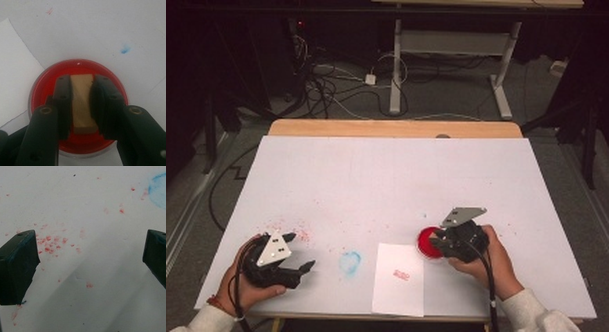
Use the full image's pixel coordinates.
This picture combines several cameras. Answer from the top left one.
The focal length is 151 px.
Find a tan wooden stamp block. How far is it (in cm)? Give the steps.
Location: (82, 104)
Edge pixels: (82, 75), (85, 133)
Span in pixels = sqrt((85 - 82)**2 + (133 - 75)**2) = 58 px
True span ~ 3.9 cm
Depth = focal length * true span / span in pixels = 151 * 3.9 / 58 = 10.2 cm
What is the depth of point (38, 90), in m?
0.120
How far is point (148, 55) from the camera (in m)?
0.154
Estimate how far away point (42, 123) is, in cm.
6.4
